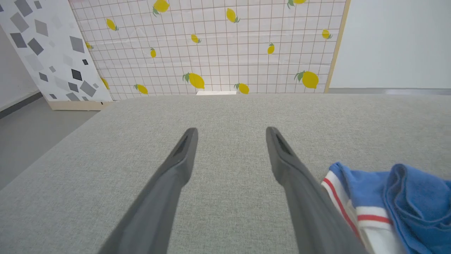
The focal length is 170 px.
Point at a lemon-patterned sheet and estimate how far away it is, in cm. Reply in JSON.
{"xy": [174, 47], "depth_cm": 86.3}
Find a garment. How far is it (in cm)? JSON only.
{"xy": [385, 201], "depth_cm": 14.3}
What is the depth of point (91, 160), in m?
0.264
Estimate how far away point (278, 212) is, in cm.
17.4
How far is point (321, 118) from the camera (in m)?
0.301
